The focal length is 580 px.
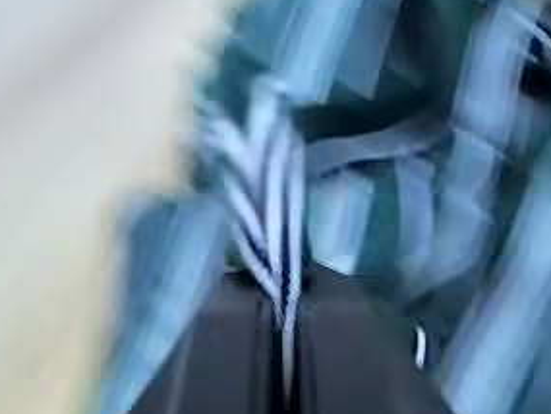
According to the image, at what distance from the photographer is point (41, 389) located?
204mm

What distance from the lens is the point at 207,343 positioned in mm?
70

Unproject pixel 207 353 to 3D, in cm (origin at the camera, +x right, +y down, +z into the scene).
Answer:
(-0.8, 1.8, 6.9)

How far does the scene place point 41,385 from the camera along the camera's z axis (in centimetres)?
20.4

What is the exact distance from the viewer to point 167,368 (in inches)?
2.72

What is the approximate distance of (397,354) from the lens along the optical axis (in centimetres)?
6.9

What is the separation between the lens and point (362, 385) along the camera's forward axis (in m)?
0.064

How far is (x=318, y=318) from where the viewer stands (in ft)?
0.238

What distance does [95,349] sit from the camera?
0.690 ft

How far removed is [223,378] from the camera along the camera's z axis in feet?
0.217

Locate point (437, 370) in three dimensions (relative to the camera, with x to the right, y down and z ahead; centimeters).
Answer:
(5.1, 5.2, 18.6)
